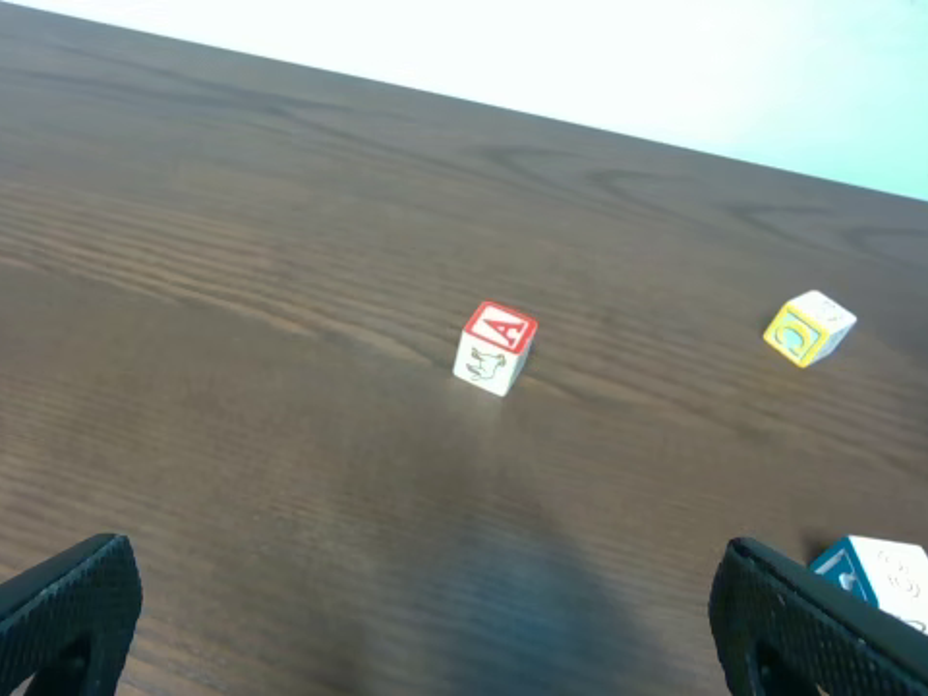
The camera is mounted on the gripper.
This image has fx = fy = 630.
Query: Is it wrong to say that the cube at (882, 571) sits right of the red-edged block at (495, 341) from the camera's point of view?
Result: No
Query: If I put my fingers on the right side of the cube at (882, 571), from the camera's view, are they between the cube at (882, 571) and the red-edged block at (495, 341)?
Result: No
